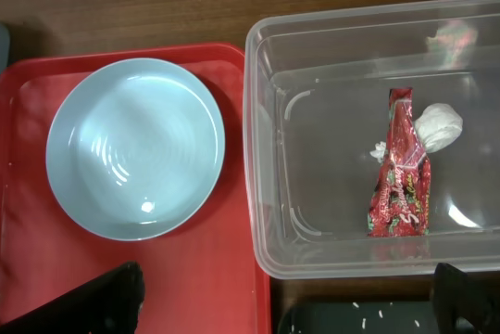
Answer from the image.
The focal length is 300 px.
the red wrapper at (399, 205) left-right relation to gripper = right
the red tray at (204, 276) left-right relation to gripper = left
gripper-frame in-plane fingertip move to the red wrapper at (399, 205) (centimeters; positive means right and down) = 10.0, 7.3
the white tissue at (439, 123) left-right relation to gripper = right
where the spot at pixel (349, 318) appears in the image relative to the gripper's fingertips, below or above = below
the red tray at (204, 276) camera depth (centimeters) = 29.4
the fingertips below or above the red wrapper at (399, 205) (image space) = below
